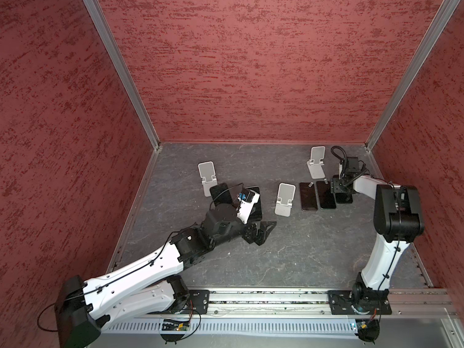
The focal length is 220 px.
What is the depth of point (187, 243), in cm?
53.1
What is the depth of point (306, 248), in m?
0.880
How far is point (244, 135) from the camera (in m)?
1.231
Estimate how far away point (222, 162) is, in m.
1.151
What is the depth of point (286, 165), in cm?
114.2
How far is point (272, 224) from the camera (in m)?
0.660
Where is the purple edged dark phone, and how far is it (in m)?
(308, 199), 1.008 m
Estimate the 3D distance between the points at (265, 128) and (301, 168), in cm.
27.9
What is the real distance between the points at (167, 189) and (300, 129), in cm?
73.3
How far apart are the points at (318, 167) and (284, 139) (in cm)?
25.6
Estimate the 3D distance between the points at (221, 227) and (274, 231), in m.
0.437
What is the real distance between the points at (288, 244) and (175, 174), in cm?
62.9
